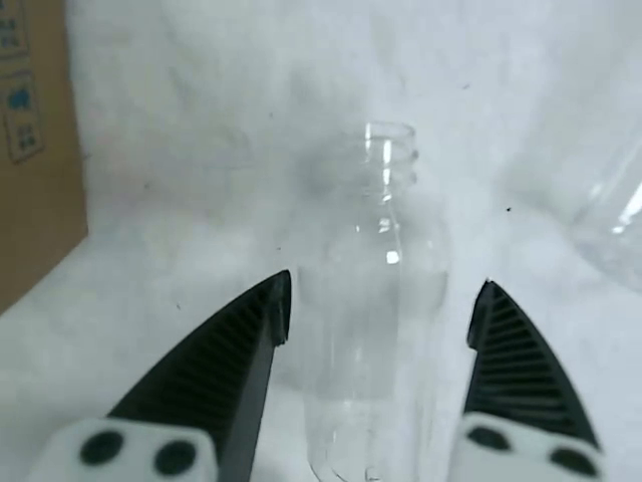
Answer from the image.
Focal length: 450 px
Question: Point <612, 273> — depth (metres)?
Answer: 0.143 m

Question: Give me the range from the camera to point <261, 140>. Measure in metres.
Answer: 0.129 m

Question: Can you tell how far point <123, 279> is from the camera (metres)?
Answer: 0.152 m

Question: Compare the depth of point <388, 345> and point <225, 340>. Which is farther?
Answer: point <388, 345>

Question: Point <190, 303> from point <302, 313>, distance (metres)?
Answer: 0.039 m

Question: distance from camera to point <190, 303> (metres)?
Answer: 0.155 m

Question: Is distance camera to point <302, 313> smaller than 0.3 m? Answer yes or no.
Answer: yes

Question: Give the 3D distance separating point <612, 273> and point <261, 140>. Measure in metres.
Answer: 0.116 m

